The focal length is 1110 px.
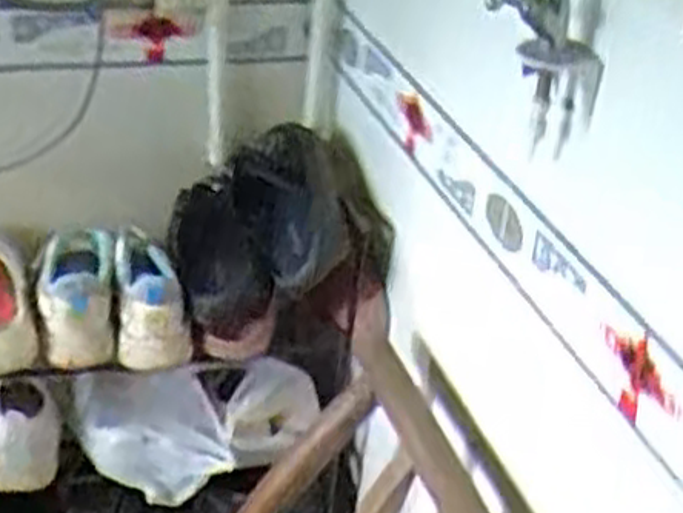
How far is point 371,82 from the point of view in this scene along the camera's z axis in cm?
117.2

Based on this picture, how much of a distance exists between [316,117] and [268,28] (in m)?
0.121

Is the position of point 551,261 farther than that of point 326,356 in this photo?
No

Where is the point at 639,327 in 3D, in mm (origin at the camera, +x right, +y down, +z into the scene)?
(203, 48, 772)

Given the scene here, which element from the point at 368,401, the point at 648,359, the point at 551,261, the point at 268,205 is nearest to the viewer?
the point at 648,359

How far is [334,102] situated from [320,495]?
47.7 cm

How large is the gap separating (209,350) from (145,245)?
13.8cm

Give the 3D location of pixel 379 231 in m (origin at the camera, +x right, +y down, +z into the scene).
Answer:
(0.041, -0.027, 1.209)

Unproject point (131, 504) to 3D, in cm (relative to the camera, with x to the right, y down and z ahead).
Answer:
(-26.5, 31.3, 138.8)

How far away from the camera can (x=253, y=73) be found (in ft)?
4.117

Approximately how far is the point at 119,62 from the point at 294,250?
287 mm

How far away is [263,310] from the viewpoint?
51.07 inches

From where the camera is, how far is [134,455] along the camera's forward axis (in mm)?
1264

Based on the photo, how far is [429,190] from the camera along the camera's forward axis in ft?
3.576

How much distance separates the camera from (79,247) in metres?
1.282

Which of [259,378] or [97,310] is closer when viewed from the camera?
[97,310]

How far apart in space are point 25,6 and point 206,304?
0.364m

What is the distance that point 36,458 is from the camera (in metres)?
1.277

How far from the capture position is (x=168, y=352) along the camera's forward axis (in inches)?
46.16

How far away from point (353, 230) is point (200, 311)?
0.631 feet

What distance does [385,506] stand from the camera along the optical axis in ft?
3.415

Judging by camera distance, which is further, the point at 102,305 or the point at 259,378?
the point at 259,378

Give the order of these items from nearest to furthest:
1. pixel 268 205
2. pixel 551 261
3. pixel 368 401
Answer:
1. pixel 551 261
2. pixel 368 401
3. pixel 268 205
